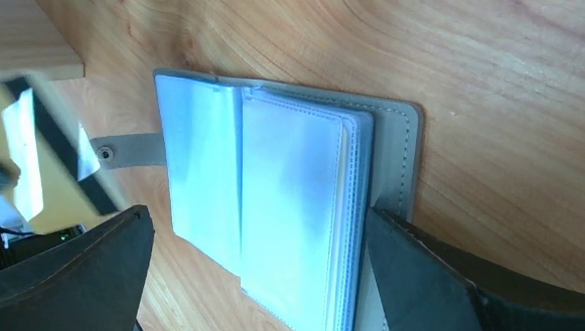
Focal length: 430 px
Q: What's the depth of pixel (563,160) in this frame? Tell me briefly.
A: The estimated depth of pixel (563,160) from the camera is 10.9 cm.
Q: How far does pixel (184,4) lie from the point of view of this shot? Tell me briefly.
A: Measured from the camera, pixel (184,4) is 22.0 cm away.
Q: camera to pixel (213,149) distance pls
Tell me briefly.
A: The camera is separated from pixel (213,149) by 18.0 cm.
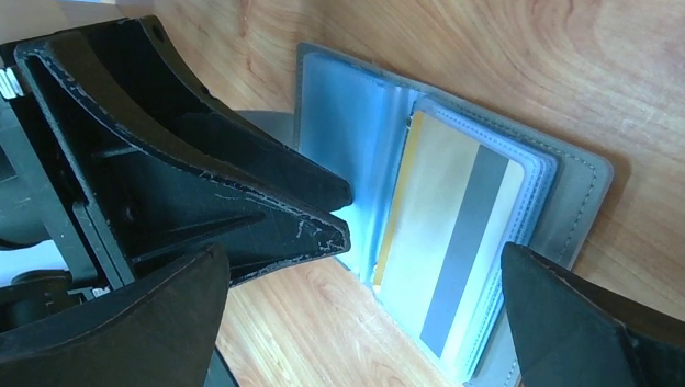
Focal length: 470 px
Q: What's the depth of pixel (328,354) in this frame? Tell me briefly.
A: The estimated depth of pixel (328,354) from the camera is 27.8 cm.
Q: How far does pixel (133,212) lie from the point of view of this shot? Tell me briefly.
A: Measured from the camera, pixel (133,212) is 17.4 cm away.
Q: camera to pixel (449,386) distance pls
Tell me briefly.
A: The camera is separated from pixel (449,386) by 20.4 cm.
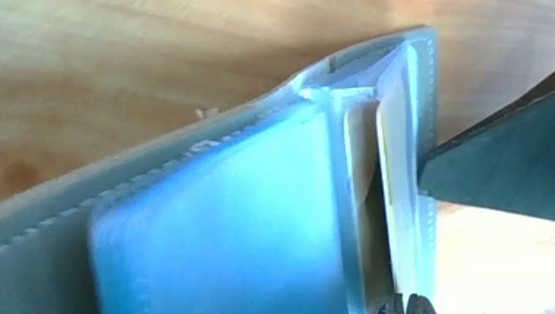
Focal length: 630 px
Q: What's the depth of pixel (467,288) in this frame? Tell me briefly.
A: The estimated depth of pixel (467,288) from the camera is 24.3 cm.
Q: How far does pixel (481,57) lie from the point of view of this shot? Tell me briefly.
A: Measured from the camera, pixel (481,57) is 21.6 cm away.
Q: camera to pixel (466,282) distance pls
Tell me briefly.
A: The camera is separated from pixel (466,282) by 24.1 cm.
